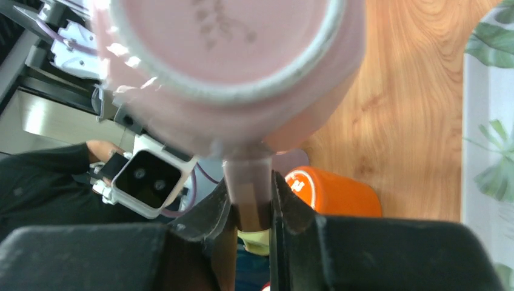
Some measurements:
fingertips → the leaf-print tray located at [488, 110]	22.0 centimeters.
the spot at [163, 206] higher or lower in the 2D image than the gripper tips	Lower.
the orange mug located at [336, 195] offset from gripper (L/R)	Right: 8.6 centimeters.
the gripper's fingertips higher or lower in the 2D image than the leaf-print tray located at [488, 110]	Lower.
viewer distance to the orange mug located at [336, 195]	25.3 centimeters.
